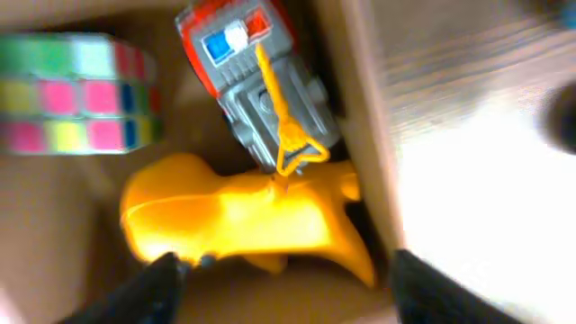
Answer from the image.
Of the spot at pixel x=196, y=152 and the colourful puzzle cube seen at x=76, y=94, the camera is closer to the colourful puzzle cube seen at x=76, y=94.
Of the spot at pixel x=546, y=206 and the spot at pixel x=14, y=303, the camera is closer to the spot at pixel x=14, y=303.
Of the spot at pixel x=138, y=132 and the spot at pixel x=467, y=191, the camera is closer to the spot at pixel x=138, y=132.
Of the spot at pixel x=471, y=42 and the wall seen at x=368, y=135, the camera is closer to the wall seen at x=368, y=135.
